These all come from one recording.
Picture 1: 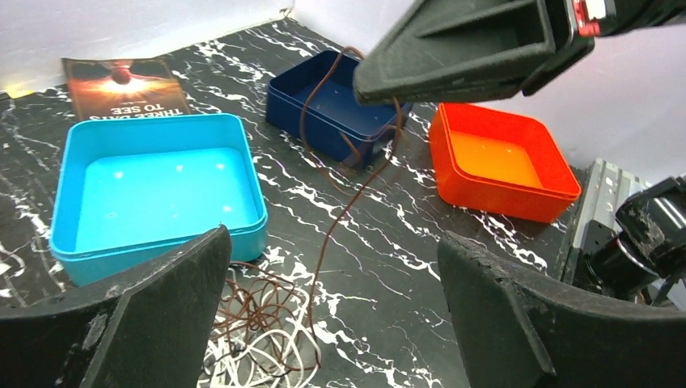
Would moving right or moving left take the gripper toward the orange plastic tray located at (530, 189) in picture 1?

Right

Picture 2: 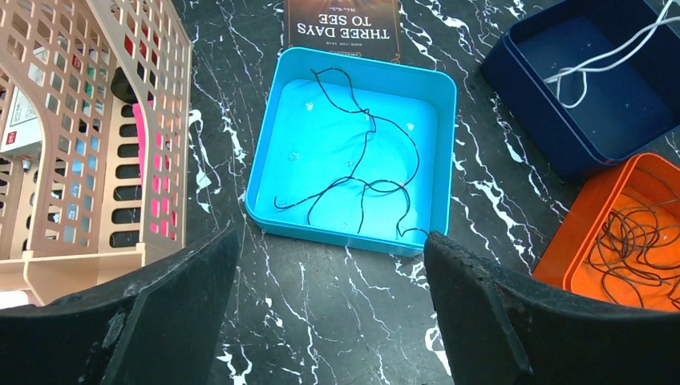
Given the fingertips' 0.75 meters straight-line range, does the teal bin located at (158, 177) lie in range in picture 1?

Yes

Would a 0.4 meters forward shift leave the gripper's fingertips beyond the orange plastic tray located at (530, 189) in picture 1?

Yes

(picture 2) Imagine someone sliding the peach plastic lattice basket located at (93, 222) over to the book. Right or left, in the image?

Right

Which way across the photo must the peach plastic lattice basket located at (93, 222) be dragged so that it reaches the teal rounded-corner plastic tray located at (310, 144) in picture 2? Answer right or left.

Right

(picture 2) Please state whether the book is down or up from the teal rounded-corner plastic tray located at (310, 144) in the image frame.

Up

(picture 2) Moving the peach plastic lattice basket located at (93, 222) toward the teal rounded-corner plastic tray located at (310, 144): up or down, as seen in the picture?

Up

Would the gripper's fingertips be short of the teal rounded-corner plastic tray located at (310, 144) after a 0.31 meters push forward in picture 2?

No

